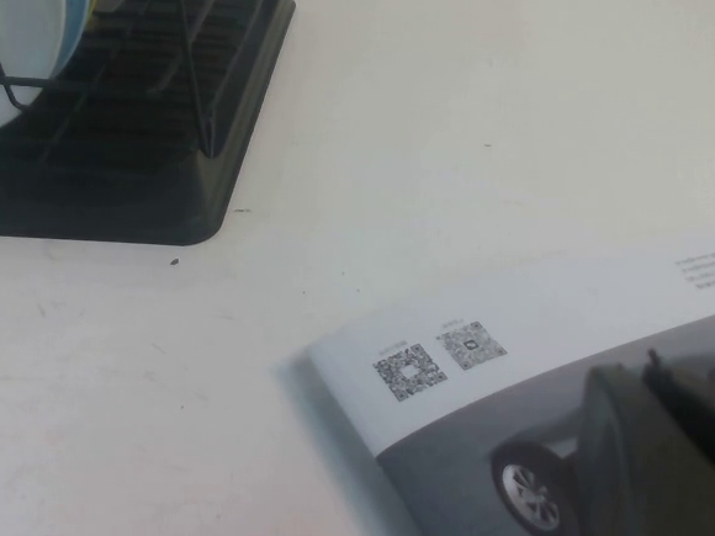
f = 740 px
**Question:** depth of the point at <275, 104> relative to the point at <178, 206>, how much more
I need it in inches. Return JSON.
**Answer:** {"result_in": 4.5}

**Question:** depth of the point at <528, 128> relative to the point at <563, 527>, how much more
I need it in inches. Return JSON.
**Answer:** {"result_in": 7.6}

**Question:** depth of the point at <613, 164> relative to the point at <270, 251>, how much more
I need it in inches. Return JSON.
**Answer:** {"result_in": 2.3}

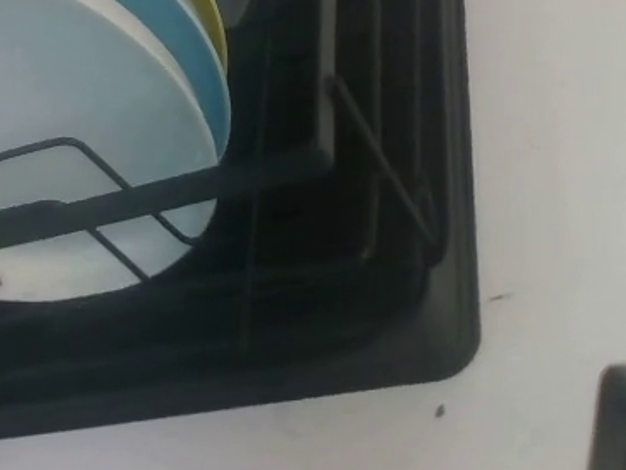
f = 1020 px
**Question:** depth of the point at <358, 55> relative to the point at <19, 73>, how much more
I need it in inches. Return JSON.
**Answer:** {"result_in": 2.2}

**Question:** depth of the point at <414, 313> relative to the point at <238, 180>, how much more
I need it in inches. Return JSON.
**Answer:** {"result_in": 2.4}

**Question:** depth of the point at <75, 326> relative to the point at <575, 386>, how much more
I need it in inches. Return JSON.
**Answer:** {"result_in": 2.7}

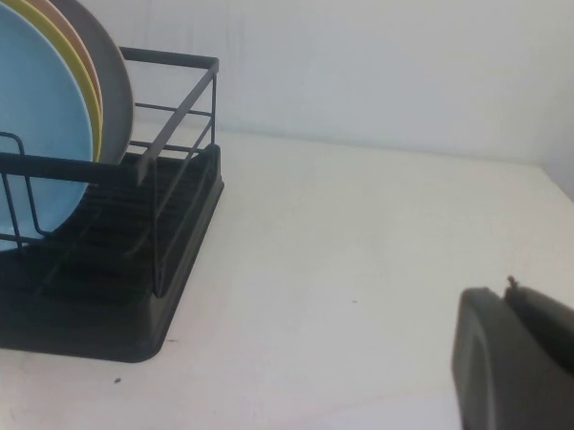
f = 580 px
**Question:** depth of the point at <566, 255> relative to the point at <560, 315>, how much more
I need it in inches. Return JSON.
**Answer:** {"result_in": 17.5}

**Question:** depth of the point at <561, 55> relative to the point at <274, 270>, how much more
I need it in inches. Return JSON.
**Answer:** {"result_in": 8.4}

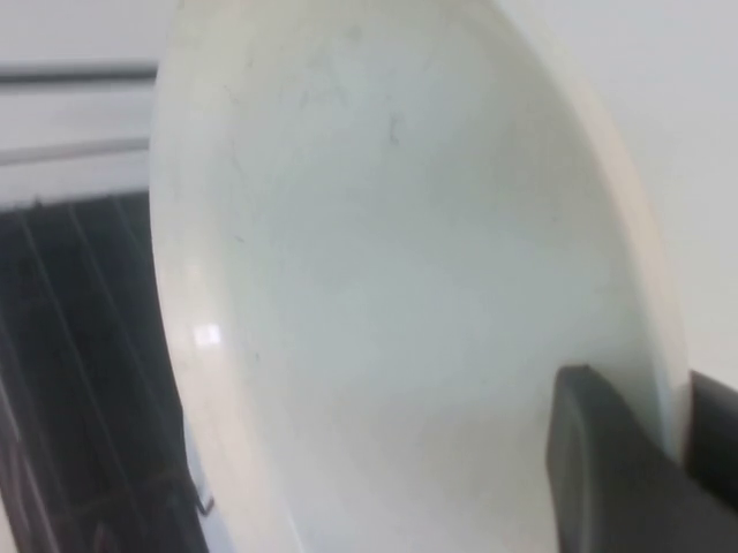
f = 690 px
**Question:** depth of the point at <152, 353> relative to the point at <601, 391>, how much more
I need it in inches. Return JSON.
**Answer:** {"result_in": 13.5}

